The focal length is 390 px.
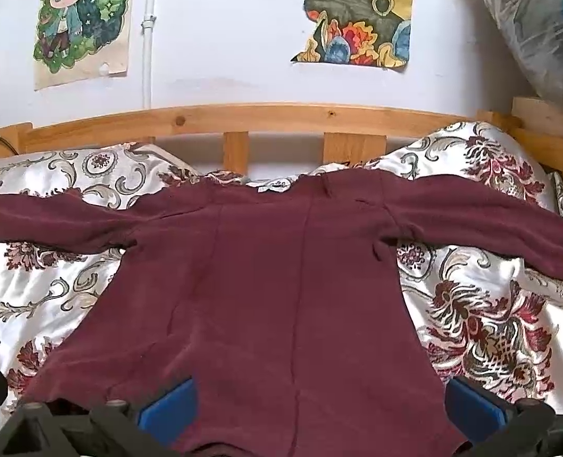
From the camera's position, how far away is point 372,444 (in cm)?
22.3

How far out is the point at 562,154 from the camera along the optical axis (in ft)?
1.68

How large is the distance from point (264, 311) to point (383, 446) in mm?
192

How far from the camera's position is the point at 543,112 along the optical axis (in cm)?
58.0

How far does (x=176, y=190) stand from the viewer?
25.65 inches

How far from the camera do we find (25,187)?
21.38 inches

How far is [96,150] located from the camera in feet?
2.24

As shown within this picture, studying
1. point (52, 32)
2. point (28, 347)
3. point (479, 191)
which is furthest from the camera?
point (52, 32)

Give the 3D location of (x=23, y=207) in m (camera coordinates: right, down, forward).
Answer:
(-0.391, -0.047, 0.498)

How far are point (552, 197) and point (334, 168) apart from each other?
1.239 feet

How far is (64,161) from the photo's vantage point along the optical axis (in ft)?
2.05

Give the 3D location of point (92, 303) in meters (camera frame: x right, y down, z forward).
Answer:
(-0.225, 0.080, 0.417)

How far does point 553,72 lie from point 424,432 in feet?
1.76

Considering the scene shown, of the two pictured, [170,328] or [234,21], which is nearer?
[170,328]

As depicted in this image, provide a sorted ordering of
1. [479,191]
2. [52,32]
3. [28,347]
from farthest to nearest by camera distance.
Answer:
[52,32], [479,191], [28,347]

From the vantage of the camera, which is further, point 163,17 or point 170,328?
point 163,17

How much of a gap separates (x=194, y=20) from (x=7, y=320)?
649 millimetres

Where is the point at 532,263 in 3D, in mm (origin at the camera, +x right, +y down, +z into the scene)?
(294, 32, 392)

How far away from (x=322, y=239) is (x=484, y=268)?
200 millimetres

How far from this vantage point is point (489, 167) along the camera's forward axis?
50.8cm

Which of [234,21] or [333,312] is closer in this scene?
[333,312]

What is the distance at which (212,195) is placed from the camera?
0.65 meters

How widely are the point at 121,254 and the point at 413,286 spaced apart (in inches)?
15.51
